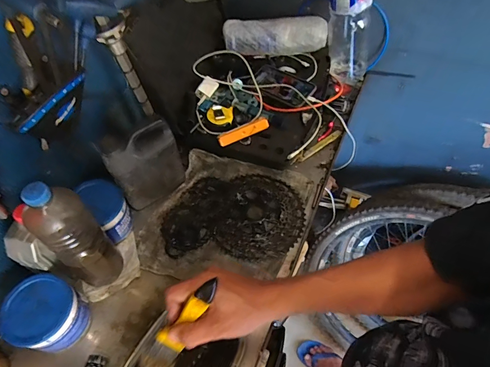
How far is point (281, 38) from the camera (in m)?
0.793
